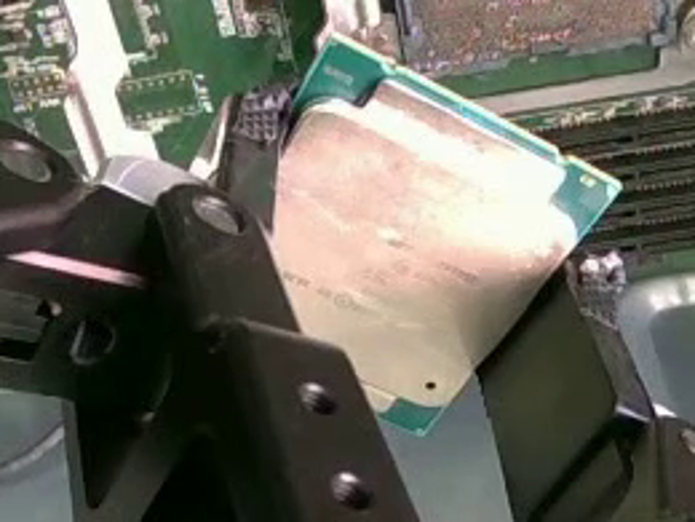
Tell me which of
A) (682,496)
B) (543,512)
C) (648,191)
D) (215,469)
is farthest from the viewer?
(648,191)

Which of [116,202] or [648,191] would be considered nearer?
[116,202]

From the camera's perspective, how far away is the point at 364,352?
0.514ft

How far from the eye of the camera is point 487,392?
0.513ft

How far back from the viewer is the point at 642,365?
0.252 metres

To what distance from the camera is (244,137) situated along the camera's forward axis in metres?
0.139

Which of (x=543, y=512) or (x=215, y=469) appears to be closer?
(x=215, y=469)

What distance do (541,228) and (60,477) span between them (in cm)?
15.1

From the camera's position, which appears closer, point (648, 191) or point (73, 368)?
point (73, 368)

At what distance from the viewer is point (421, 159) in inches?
5.56

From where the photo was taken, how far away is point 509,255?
14.9 cm

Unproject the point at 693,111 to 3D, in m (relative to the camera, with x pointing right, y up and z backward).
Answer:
(0.079, 0.034, -0.244)

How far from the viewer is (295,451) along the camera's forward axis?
0.272 ft

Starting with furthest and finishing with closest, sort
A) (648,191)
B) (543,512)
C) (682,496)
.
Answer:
1. (648,191)
2. (543,512)
3. (682,496)

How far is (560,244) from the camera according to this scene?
14.9cm

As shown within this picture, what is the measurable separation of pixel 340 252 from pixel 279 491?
0.071 m

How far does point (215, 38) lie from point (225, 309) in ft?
0.478

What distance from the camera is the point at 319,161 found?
5.53 inches

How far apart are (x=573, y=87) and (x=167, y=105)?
9.2 centimetres

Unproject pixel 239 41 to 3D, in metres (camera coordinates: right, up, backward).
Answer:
(-0.024, 0.049, -0.236)

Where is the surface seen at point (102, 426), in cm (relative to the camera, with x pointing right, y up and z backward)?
(-2.7, -1.8, -11.5)

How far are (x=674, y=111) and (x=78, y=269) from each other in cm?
17.3
